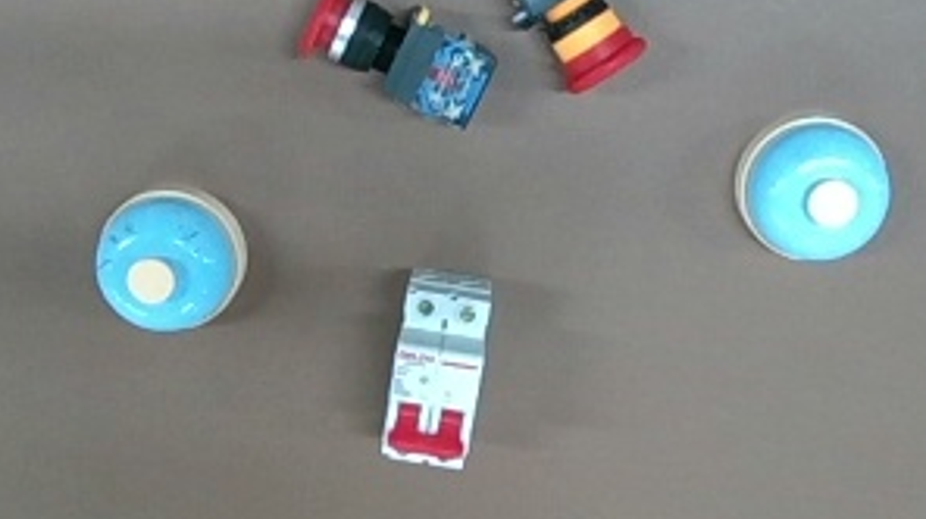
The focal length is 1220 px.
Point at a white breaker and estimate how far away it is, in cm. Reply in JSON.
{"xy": [448, 307], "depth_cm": 50.7}
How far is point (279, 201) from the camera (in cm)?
54.1
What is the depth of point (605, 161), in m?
0.534
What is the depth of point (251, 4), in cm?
52.3
